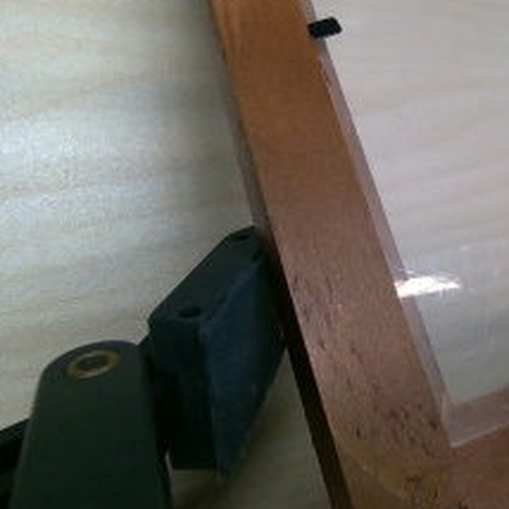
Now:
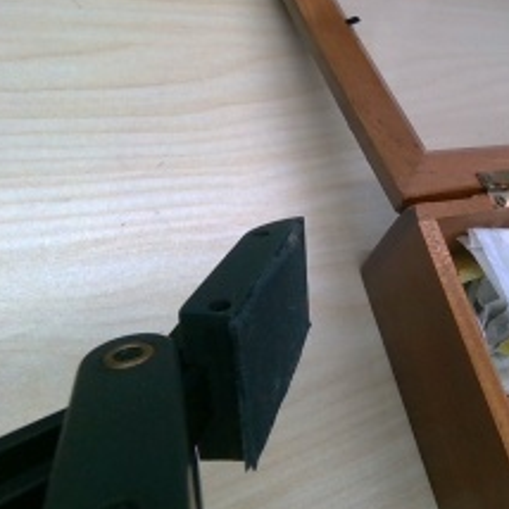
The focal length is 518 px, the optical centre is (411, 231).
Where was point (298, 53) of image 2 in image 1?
[214, 65]
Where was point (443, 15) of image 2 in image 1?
[479, 4]
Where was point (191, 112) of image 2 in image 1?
out of view
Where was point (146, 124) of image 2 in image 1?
out of view
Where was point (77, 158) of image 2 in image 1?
out of view
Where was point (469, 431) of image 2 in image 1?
out of view
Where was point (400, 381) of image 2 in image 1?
out of view
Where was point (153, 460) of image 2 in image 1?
on the gripper
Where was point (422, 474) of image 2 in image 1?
out of view
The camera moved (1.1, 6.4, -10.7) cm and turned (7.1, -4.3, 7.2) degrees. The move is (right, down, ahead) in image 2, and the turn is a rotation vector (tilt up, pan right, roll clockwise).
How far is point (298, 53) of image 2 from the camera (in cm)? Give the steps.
Match in image 1: (214, 65)
Lens distortion: small
Without the rotation = (214, 65) rotated by (-7.1, 4.3, -7.2) degrees = (248, 159)
Disparity in y = 159 - 53 = 106 px
Pixels from centre = 159 - 231 = -72 px
Depth = (focal length * move down - pixels from centre * move ahead) / disparity = (518 * 6.4 - (-72) * (-10.7)) / 106 = (3315.2 - 770.4) / 106 = 2544.8 / 106 = 24.0 cm
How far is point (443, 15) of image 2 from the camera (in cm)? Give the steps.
Match in image 1: (479, 4)
Lens distortion: small
Without the rotation = (479, 4) rotated by (-7.1, 4.3, -7.2) degrees = (491, 66)
Disparity in y = 66 - 15 = 51 px
Pixels from centre = 66 - 231 = -165 px
Depth = (focal length * move down - pixels from centre * move ahead) / disparity = (518 * 6.4 - (-165) * (-10.7)) / 51 = (3315.2 - 1765.5) / 51 = 1549.7 / 51 = 30.4 cm
